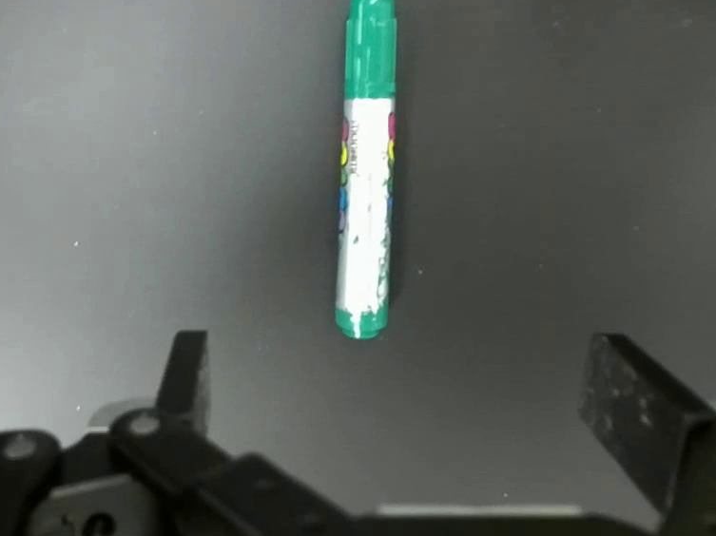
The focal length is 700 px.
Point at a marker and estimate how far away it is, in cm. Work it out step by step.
Position in the image: (366, 196)
Edge pixels: (340, 163), (393, 165)
Span in pixels = √((393 - 340)² + (165 - 163)²) = 53 px
Real span ≈ 1.8 cm
Depth = focal length × real span / span in pixels = 700 × 1.8 / 53 = 23.8 cm
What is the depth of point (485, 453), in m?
0.295
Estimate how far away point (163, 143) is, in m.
0.251
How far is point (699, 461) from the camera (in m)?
0.099
